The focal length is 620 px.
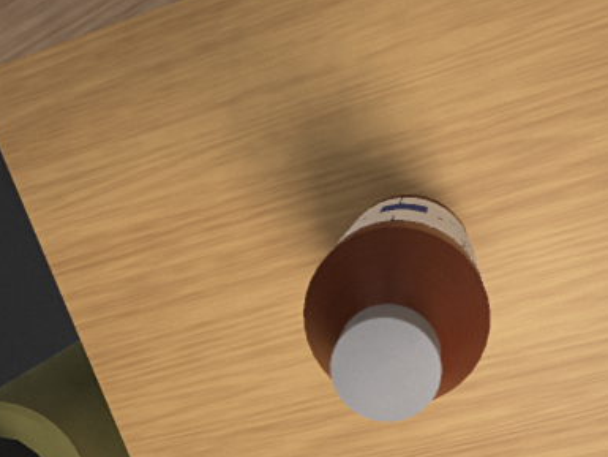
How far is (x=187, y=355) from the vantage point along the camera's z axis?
0.342 meters

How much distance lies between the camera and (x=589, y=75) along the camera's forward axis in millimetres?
278

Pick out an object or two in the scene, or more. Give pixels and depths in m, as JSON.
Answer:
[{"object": "bottle", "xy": [398, 287], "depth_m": 0.181}]

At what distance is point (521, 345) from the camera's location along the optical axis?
0.303 m

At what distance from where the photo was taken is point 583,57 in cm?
27.7

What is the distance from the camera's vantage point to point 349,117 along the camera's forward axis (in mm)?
304

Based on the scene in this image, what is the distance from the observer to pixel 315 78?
30.5 cm

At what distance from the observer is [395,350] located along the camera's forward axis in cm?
16.0
